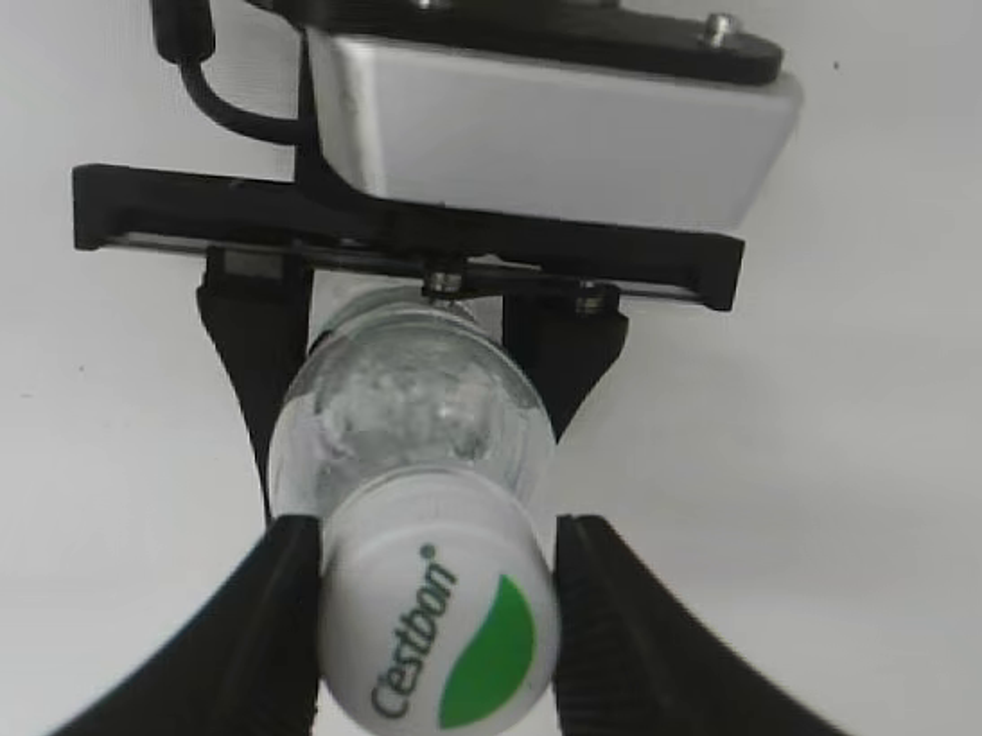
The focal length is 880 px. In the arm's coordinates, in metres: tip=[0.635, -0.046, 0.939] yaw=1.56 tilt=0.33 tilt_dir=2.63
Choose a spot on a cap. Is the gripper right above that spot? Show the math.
Cap: pixel (442, 623)
Going straight down, the gripper lands at: (441, 582)
Offset right in the picture ≈ -0.004 m
Offset up in the picture ≈ 0.003 m
Picture right, in the arm's axes = (cos(yaw), sin(yaw)) = (cos(1.56), sin(1.56)) = (0.011, 1.000)
Picture up, in the arm's axes = (-sin(yaw), cos(yaw)) = (-1.000, 0.011)
Move = offset right · picture right + offset up · picture up = -0.004 · (0.011, 1.000) + 0.003 · (-1.000, 0.011) = (-0.003, -0.004) m
Target = tip + move = (0.635, -0.046) + (-0.003, -0.004) = (0.632, -0.050) m
Distance to move = √((-0.003)² + (-0.004)²) = 0.005 m
Lined up (within 0.02 m)? 0.005 < 0.02, so yes
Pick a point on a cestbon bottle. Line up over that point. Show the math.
Cestbon bottle: pixel (412, 411)
Going straight down, the gripper lands at: (441, 582)
Offset right in the picture ≈ 0.002 m
Offset up in the picture ≈ 0.018 m
Picture right, in the arm's axes = (cos(yaw), sin(yaw)) = (cos(1.56), sin(1.56)) = (0.011, 1.000)
Picture up, in the arm's axes = (-sin(yaw), cos(yaw)) = (-1.000, 0.011)
Move = offset right · picture right + offset up · picture up = 0.002 · (0.011, 1.000) + 0.018 · (-1.000, 0.011) = (-0.018, 0.002) m
Target = tip + move = (0.635, -0.046) + (-0.018, 0.002) = (0.617, -0.044) m
Distance to move = √((-0.018)² + 0.002²) = 0.018 m
Already lined up (within 0.02 m)? 0.018 < 0.02, so yes
